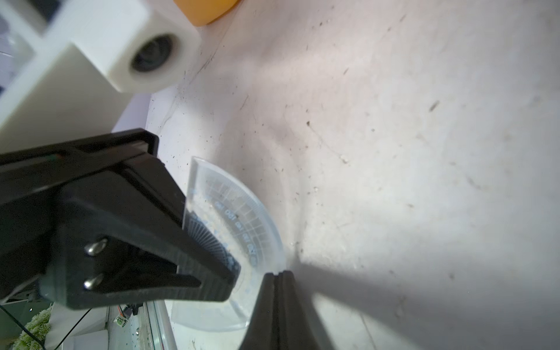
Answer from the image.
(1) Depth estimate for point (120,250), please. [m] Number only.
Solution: 0.102
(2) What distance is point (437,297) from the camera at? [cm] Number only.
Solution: 5.7
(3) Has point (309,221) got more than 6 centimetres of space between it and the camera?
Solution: Yes
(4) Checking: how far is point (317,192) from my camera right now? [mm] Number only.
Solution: 91
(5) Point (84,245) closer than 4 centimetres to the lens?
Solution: No
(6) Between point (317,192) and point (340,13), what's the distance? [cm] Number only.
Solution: 7.7
